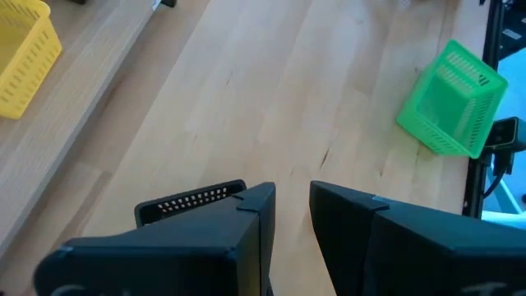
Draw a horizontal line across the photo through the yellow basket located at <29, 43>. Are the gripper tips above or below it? below
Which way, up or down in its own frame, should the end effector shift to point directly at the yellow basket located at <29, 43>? up
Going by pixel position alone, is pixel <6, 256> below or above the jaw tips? below
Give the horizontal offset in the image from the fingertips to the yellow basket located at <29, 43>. left 22.7 cm
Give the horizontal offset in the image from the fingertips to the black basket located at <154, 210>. left 12.3 cm
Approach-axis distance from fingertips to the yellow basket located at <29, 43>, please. approx. 16.4 cm
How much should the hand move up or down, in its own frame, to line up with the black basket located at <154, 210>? down 9.4 cm
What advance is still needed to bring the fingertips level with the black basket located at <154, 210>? approx. 13.5 cm
